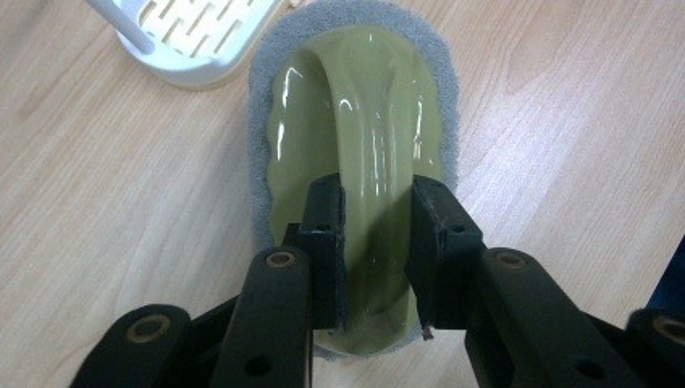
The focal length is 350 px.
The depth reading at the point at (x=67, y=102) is 198 millimeters.
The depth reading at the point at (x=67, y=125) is 197 millimeters.
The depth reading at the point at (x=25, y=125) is 197 millimeters.
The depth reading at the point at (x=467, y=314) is 79 millimeters.
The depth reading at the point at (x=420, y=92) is 115 millimeters.
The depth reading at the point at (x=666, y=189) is 199 millimeters.
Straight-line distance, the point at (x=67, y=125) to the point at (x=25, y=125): 23 millimeters.
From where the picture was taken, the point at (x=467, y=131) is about 199 millimeters away.
